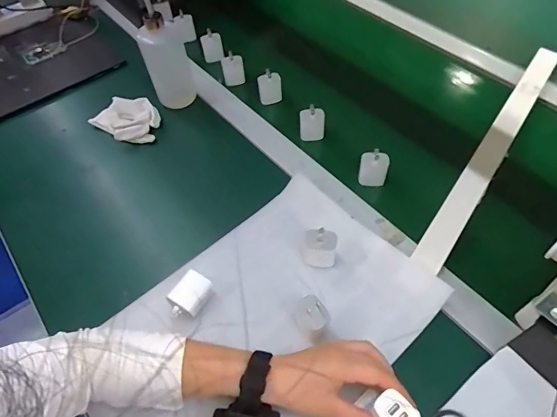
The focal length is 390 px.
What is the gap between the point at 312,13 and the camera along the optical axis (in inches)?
37.63

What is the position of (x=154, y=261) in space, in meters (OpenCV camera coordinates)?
(-0.223, 0.094, 0.704)

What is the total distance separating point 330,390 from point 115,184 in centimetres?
49.1

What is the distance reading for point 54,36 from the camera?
2.791 feet

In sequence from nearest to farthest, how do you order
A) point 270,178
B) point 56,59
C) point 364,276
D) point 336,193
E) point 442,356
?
point 442,356, point 364,276, point 336,193, point 270,178, point 56,59

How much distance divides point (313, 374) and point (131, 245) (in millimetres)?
431

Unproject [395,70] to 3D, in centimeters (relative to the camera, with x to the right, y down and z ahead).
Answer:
(30.0, -35.3, 100.8)

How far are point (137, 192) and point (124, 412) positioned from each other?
36.5 cm

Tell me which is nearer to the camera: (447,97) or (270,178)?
(270,178)

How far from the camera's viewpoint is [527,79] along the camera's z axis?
2.286ft

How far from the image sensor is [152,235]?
2.277 ft

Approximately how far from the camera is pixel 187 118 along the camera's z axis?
68.8 cm

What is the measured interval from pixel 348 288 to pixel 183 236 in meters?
0.326

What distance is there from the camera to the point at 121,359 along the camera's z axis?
1.393ft

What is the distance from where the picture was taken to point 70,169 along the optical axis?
0.671 metres

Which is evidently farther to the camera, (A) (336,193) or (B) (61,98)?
(B) (61,98)

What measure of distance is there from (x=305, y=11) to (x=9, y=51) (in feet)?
2.218

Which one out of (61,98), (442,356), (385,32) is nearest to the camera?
(442,356)

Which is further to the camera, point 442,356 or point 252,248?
point 252,248

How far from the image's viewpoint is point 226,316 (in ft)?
1.644

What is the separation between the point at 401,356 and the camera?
1.482 feet

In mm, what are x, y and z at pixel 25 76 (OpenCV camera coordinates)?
(-528, -277, 823)

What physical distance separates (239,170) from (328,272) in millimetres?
244
